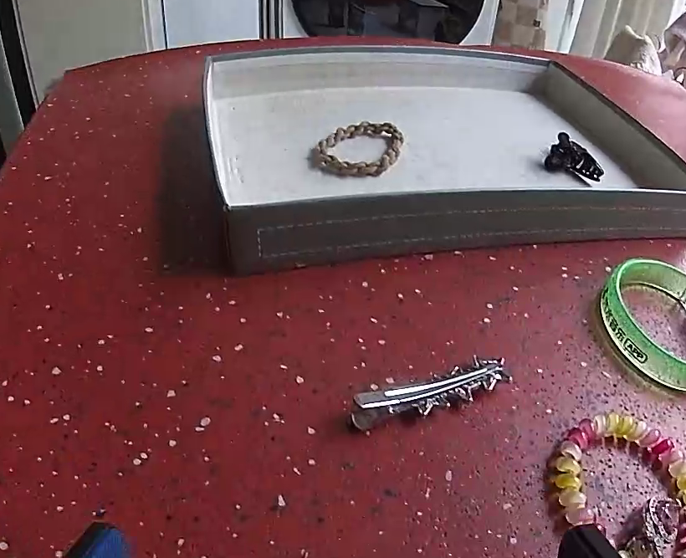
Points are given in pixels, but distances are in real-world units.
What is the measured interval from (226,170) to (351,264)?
10.6 cm

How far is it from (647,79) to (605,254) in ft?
1.535

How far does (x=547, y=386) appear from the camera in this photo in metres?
0.189

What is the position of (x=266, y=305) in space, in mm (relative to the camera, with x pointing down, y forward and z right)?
(11, 213, -32)

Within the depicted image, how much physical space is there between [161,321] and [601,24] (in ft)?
4.582

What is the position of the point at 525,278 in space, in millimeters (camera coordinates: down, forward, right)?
(-3, 236, 86)

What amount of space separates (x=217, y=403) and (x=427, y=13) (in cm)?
132.4

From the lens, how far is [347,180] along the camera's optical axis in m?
0.281

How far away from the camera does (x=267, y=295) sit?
21.7 centimetres

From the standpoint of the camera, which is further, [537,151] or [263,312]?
[537,151]

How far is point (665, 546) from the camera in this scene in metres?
0.131

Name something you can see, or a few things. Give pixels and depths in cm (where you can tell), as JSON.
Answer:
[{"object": "grey tray", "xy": [464, 230], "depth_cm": 23.7}, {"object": "braided bracelet", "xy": [360, 146]}, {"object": "silver spiked barrette", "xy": [428, 386], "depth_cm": 17.7}]

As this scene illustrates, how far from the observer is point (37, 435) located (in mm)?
163

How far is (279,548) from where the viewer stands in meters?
0.139

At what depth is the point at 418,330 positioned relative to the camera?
207 millimetres

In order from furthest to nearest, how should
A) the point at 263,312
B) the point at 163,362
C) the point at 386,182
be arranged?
the point at 386,182 → the point at 263,312 → the point at 163,362

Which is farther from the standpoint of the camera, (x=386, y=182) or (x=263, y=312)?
(x=386, y=182)

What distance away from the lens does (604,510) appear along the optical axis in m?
0.150
